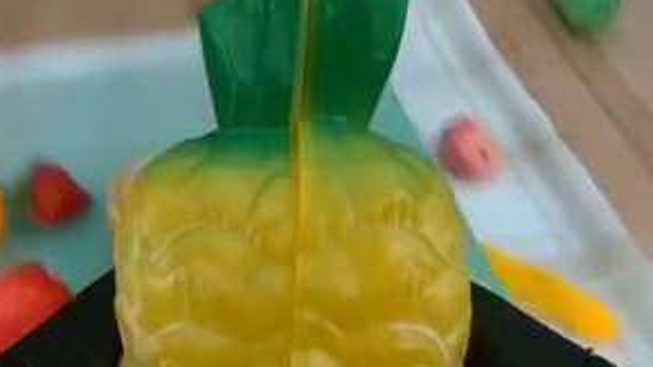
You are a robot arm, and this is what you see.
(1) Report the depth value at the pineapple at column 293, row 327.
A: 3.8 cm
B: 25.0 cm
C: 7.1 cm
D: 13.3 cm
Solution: C
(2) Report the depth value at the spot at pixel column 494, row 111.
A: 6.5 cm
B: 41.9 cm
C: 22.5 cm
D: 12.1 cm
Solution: B
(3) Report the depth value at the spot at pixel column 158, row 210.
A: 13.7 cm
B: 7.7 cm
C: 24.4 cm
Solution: B
